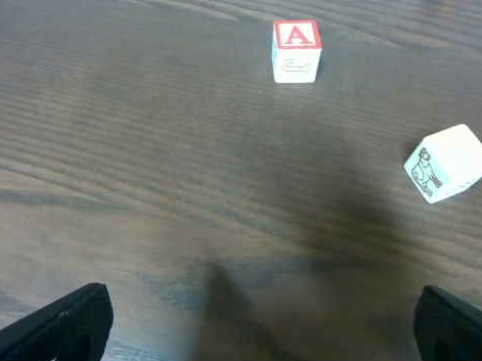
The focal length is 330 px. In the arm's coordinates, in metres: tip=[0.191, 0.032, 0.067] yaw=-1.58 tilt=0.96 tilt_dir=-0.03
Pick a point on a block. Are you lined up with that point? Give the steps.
Block: at (449, 162)
Going straight down, the gripper lands at: (254, 330)
Error right in the picture ≈ 0.104 m
Error up in the picture ≈ 0.081 m
Picture right, in the arm's axes = (cos(yaw), sin(yaw)) = (cos(-1.58), sin(-1.58)) = (-0.009, -1.000)
Picture up, in the arm's axes = (-sin(yaw), cos(yaw)) = (1.000, -0.009)
Move = error right * picture right + error up * picture up = 0.104 * (-0.009, -1.000) + 0.081 * (1.000, -0.009) = (0.080, -0.105) m
New position = tip + move = (0.191, 0.032) + (0.080, -0.105) = (0.271, -0.073) m
Length of the move = sqrt(0.080^2 + (-0.105)^2) = 0.132 m
Lined up (within 0.02 m)? 0.132 >= 0.02, so no
